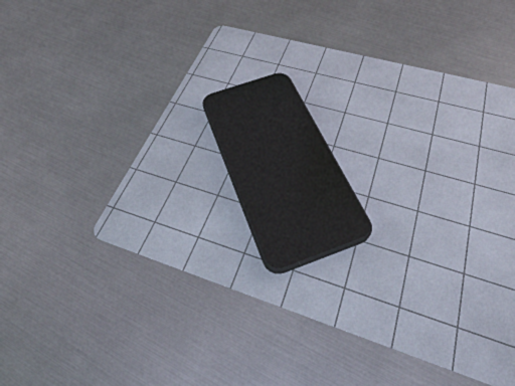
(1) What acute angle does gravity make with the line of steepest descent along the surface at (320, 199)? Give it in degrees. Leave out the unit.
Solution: 90
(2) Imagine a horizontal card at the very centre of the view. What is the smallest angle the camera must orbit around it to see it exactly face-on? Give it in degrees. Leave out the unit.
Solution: 27
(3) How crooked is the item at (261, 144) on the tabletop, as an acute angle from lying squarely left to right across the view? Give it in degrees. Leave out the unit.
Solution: 70
